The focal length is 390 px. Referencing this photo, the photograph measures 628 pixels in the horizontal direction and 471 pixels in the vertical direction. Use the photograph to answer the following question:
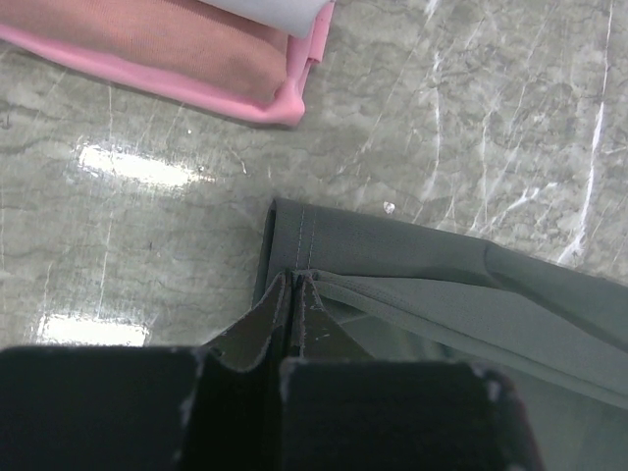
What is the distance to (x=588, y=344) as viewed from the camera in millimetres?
267

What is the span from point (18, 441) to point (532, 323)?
0.926 feet

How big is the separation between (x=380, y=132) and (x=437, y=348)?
0.435ft

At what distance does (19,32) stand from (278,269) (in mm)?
144

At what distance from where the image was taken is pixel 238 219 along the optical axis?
0.641 feet

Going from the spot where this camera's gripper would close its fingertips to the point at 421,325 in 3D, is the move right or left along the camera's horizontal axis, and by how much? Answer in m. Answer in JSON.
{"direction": "right", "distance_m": 0.069}

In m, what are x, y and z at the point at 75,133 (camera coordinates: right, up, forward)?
(-0.107, 0.047, 0.172)

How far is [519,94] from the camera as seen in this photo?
9.33 inches

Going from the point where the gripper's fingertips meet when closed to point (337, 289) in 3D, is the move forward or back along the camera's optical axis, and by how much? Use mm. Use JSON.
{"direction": "forward", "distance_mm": 51}

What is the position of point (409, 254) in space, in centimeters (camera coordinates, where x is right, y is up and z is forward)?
(5.6, -1.0, 22.0)

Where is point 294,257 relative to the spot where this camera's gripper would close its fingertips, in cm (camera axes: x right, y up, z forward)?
(-0.3, 0.7, 5.2)

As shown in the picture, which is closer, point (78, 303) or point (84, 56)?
point (84, 56)

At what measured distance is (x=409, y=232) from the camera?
0.219 meters

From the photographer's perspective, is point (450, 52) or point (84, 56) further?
point (450, 52)

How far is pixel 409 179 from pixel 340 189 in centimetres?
4.3

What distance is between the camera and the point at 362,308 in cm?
20.8

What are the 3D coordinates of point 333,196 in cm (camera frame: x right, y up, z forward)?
(1.1, 2.2, 20.9)

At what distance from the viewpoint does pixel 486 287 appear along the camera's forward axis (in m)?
0.236

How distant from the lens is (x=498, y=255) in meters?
0.239

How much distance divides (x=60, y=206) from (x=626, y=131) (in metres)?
0.351

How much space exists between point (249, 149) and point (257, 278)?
6.6 cm

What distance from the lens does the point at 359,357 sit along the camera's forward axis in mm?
33

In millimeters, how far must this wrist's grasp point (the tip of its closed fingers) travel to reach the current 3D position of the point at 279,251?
51

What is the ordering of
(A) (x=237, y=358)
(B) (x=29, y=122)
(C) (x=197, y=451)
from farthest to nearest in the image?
(B) (x=29, y=122)
(A) (x=237, y=358)
(C) (x=197, y=451)

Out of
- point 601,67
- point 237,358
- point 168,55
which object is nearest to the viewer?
point 237,358

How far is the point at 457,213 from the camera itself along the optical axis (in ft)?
0.759

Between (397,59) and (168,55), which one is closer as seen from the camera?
(168,55)
